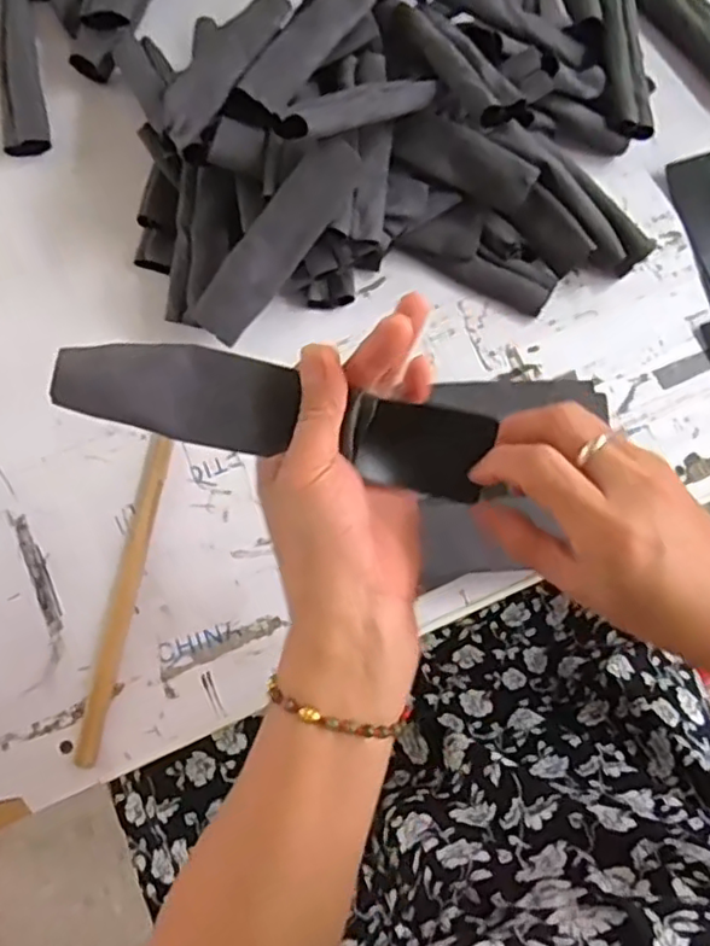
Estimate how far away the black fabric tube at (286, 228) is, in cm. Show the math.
Edge pixels: (351, 146), (208, 331)
True size ≈ 15.6 cm
Size in pixels = √((351 - 208)² + (331 - 146)²) = 234 px
Focal length ≈ 720 px
Distance = focal length × true size / size in pixels = 720 × 15.6 / 234 = 48.0 cm
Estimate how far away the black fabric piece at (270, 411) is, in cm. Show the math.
Edge pixels: (56, 363), (482, 459)
True size ≈ 20.1 cm
Size in pixels = √((482 - 56)² + (459 - 363)²) = 437 px
Distance = focal length × true size / size in pixels = 720 × 20.1 / 437 = 33.1 cm
